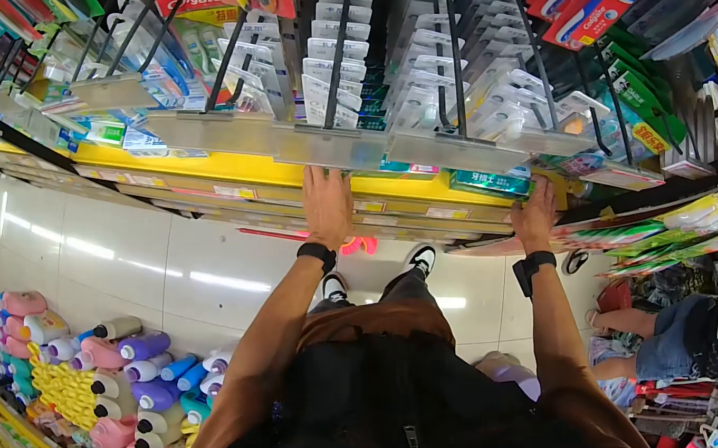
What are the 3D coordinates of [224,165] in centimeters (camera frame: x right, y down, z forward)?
(-25.5, -10.5, 56.9)

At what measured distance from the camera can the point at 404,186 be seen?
58.7cm

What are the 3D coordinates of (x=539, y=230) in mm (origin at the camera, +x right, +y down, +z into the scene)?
(309, 19, 496)

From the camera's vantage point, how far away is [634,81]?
0.869ft

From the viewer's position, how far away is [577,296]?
136.7cm

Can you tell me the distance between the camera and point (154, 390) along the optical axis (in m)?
0.968

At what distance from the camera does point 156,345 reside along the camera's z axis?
1.095 meters

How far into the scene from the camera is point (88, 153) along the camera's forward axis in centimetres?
53.3

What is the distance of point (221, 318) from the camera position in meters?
1.263

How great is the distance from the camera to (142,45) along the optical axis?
1.006ft

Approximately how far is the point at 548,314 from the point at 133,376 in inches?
51.50

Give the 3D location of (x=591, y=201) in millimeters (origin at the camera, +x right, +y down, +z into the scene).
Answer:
(572, -36, 648)

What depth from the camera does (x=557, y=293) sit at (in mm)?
426
